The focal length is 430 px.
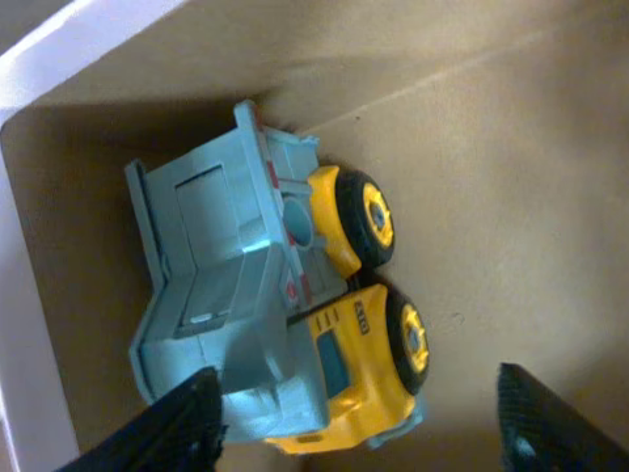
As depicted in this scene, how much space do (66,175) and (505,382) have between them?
0.397 feet

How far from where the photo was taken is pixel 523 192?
137mm

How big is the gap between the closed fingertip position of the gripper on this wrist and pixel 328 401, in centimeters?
1.3

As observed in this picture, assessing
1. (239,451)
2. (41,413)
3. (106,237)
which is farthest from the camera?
(239,451)

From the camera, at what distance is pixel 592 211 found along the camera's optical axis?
5.02 inches

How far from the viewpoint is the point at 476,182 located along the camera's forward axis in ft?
0.470

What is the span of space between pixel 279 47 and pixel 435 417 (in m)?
0.133

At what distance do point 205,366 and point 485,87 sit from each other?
12.2 cm

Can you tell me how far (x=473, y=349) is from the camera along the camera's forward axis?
146 mm

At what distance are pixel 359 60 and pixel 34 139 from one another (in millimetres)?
92

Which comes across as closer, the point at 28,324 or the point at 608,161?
the point at 28,324

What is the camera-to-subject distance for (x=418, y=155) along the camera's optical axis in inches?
5.99

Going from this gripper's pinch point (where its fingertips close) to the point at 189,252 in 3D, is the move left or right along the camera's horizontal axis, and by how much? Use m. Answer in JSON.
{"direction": "left", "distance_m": 0.042}

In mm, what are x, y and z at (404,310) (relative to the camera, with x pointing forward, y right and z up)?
(136, 29, -24)

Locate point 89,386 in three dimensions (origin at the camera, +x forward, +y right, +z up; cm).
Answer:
(11.0, -5.5, -3.7)

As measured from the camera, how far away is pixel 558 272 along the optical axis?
0.133 metres

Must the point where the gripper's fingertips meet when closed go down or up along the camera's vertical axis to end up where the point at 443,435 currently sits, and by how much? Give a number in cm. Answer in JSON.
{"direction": "down", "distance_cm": 3.8}

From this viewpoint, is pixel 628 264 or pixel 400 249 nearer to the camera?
pixel 628 264

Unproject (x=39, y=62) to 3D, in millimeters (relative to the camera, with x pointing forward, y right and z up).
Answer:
(97, -60, 38)

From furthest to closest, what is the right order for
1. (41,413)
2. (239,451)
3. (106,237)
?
(239,451) > (106,237) > (41,413)

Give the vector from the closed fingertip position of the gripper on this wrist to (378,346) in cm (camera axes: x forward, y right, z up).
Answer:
(2.5, 1.1, 0.3)

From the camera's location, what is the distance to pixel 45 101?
10.8 cm

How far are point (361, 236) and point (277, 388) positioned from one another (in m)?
0.052

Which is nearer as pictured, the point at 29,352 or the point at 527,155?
the point at 29,352

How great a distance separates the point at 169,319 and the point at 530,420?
0.086m

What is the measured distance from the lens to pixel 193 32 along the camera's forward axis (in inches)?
3.89

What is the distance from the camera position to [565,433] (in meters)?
0.063
